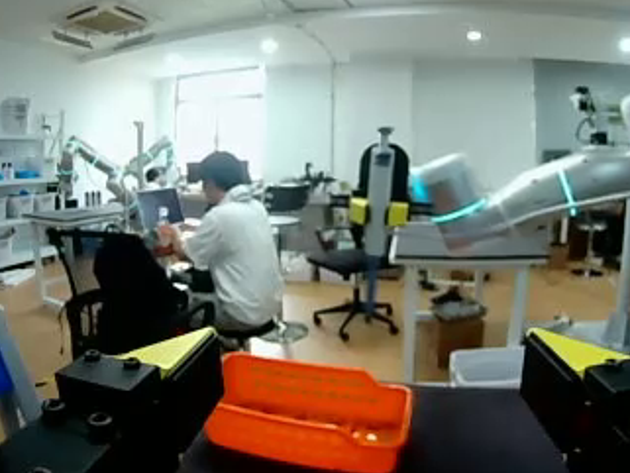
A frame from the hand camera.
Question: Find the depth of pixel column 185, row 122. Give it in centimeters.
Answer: About 578.1 cm.

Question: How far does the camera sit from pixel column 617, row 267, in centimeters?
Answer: It's about 369.7 cm away.

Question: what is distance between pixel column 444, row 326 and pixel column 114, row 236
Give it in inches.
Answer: roughly 68.9 in

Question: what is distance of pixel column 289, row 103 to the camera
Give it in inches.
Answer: Roughly 208.4 in.

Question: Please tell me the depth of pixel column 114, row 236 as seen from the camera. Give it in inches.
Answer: Looks like 47.5 in.

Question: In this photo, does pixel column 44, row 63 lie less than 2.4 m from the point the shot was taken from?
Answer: no

